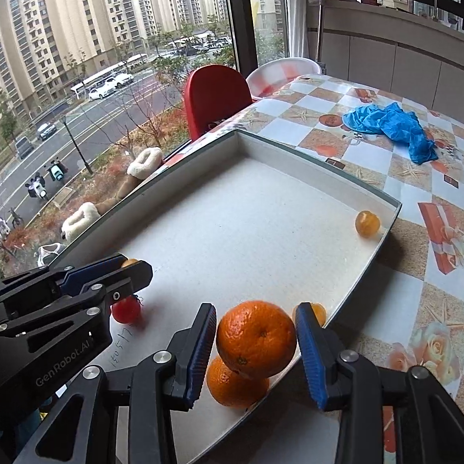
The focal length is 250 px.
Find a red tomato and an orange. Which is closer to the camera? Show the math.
Red tomato: pixel (126, 310), depth ≈ 16.3 cm
Orange: pixel (255, 333), depth ≈ 9.6 cm
Compare the depths: 9.6 < 16.3
Closer to the camera: orange
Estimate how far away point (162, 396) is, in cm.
6.2
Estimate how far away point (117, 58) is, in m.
0.866
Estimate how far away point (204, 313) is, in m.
0.108
